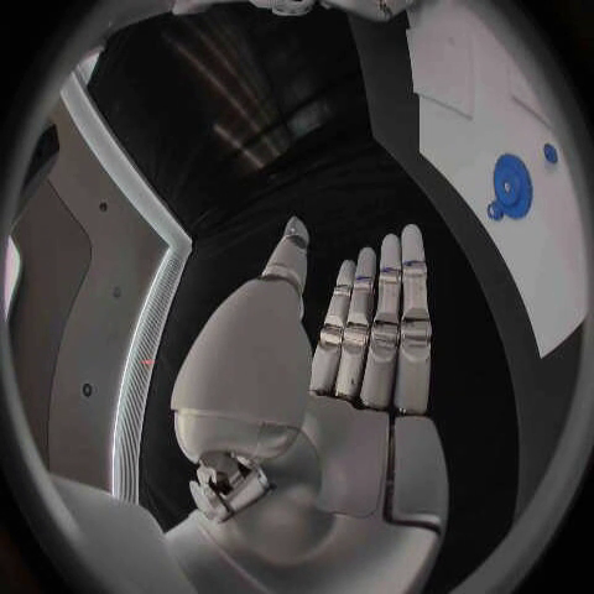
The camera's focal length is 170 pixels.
[request] Can you tell how much farther the camera is from the point at 175,241 than from the point at 227,234? Report lengths in m. Round it. Answer in a sentence.
[reply] Seen from the camera, the point at 175,241 lies further off than the point at 227,234 by about 0.3 metres.
[request] How far does the point at 157,314 lie from the point of view of this shot? Report lengths in m. Round it. Answer in a sentence.
[reply] The depth of the point at 157,314 is 1.4 metres.
[request] I'd like to know the distance between the point at 305,145 and the point at 291,165. Report lengths in m. Round it. Answer in a sentence.
[reply] The Euclidean distance from the point at 305,145 to the point at 291,165 measures 0.2 metres.
[request] Where along the depth axis is the point at 180,239, counting from the camera? Report lengths in m. Round it. Answer in a sentence.
[reply] The camera depth at the point at 180,239 is 1.8 metres.
